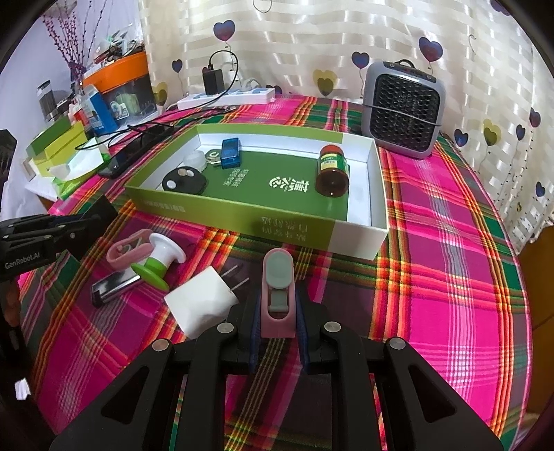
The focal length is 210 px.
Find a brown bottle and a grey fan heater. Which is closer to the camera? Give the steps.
Brown bottle: pixel (332, 170), depth: about 17.5 cm
Grey fan heater: pixel (403, 107), depth: about 20.7 cm
Comparison: 17.5 < 20.7
Closer to the camera: brown bottle
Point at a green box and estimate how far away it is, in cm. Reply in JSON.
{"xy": [242, 222], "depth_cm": 16.0}
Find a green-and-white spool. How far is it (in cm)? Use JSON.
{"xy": [159, 261], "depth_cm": 13.3}
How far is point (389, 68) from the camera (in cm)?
18.1
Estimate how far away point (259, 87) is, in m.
0.48
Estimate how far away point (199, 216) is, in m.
0.17
